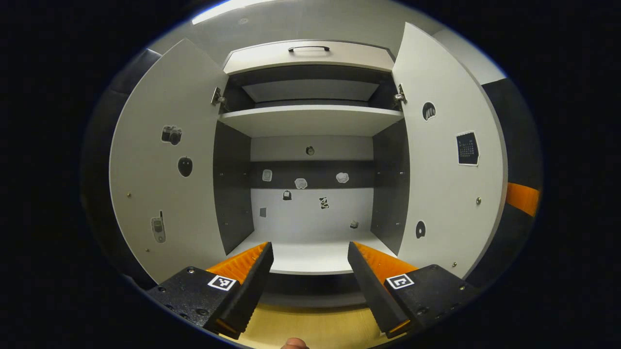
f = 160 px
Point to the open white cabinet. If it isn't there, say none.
[310, 121]
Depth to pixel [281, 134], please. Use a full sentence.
The camera is separated from pixel [281, 134] by 553 millimeters.
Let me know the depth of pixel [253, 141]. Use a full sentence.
From the viewpoint of this photo, pixel [253, 141] is 572 millimeters away.
